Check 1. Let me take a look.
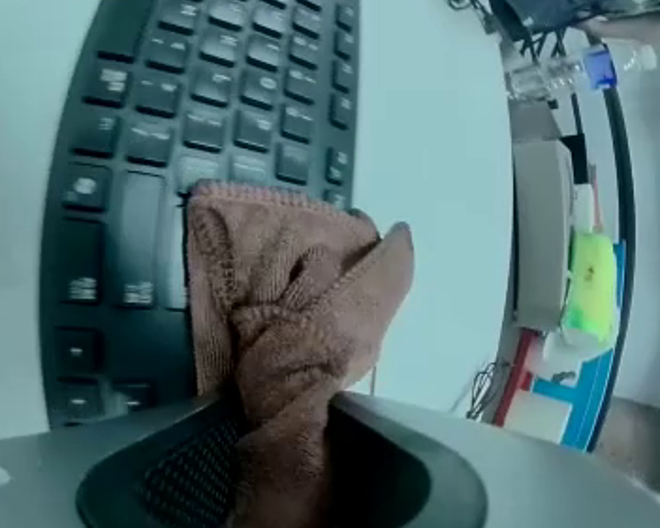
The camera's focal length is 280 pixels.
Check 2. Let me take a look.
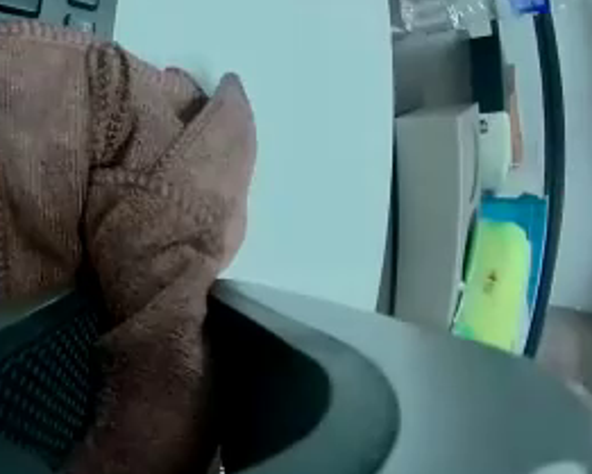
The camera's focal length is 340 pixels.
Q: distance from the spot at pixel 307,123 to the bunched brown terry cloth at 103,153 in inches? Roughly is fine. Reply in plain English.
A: The spot at pixel 307,123 and the bunched brown terry cloth at 103,153 are 6 inches apart.
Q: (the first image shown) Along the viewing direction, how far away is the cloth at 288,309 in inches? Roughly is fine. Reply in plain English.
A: Along the camera's viewing axis, the cloth at 288,309 is 4 inches out.
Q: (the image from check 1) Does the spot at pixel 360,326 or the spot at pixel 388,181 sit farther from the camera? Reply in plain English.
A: Of the spot at pixel 360,326 and the spot at pixel 388,181, the more remote from the camera is the spot at pixel 388,181.
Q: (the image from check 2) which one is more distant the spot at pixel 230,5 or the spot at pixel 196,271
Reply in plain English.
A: Of the pair the spot at pixel 230,5 and the spot at pixel 196,271, the one farther out is the spot at pixel 230,5.
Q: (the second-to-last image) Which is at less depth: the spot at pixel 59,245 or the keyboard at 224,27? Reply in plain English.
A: Comparing the spot at pixel 59,245 and the keyboard at 224,27, the smaller distance from the camera belongs to the spot at pixel 59,245.
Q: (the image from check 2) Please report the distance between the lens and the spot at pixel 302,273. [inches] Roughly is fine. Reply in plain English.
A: Looking through the camera, the spot at pixel 302,273 is about 10 inches away.
